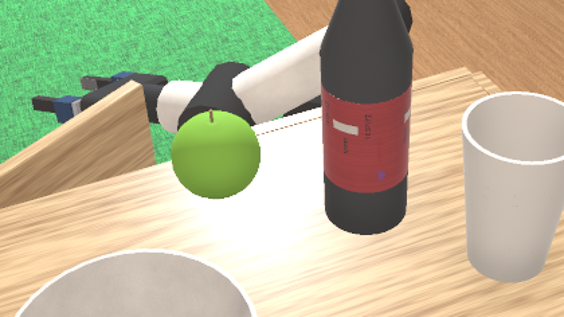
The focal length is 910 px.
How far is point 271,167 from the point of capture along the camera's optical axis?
2.346 feet

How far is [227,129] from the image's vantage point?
656mm

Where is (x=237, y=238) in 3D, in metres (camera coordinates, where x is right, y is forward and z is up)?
(-0.033, 0.654, -0.058)

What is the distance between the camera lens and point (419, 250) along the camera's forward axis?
0.64 m

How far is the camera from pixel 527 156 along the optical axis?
608mm

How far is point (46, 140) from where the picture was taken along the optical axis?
0.76 m

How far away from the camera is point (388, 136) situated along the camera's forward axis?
598mm

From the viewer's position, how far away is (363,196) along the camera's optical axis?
2.060 ft

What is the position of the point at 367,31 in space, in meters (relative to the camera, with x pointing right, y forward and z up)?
(0.052, 0.555, 0.078)

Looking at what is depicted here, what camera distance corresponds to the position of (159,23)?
150.1 cm

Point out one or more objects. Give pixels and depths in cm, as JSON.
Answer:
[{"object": "bottle", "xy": [365, 82], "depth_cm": 56.8}, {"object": "cup", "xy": [514, 190], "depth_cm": 54.8}]
